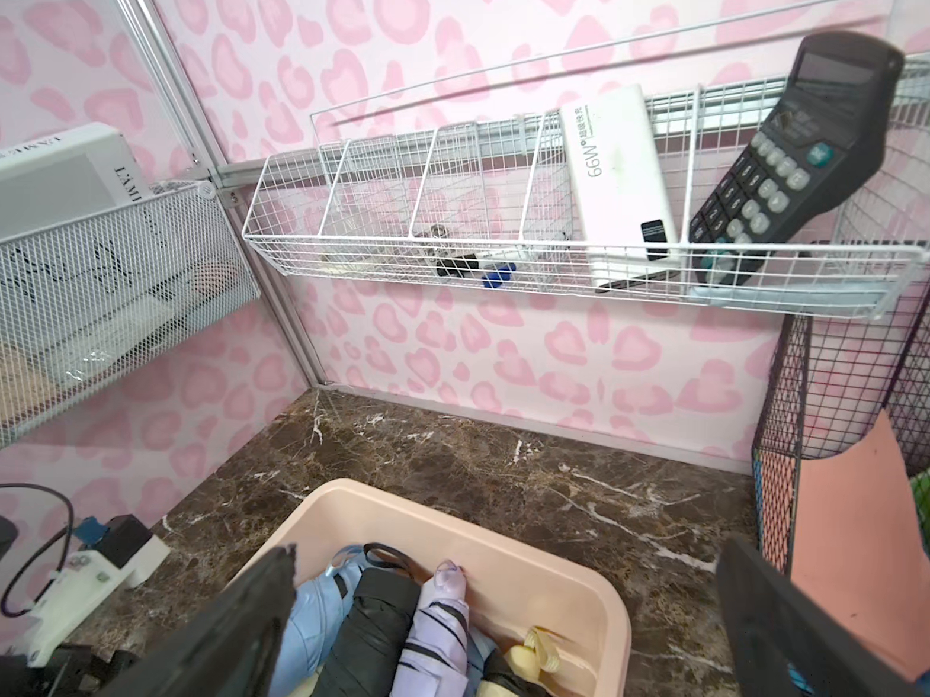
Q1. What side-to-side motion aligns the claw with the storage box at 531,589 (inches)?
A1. 1.1 in to the right

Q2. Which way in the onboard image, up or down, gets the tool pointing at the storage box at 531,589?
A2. Down

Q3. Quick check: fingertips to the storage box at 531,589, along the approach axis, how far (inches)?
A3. Approx. 5.2 in

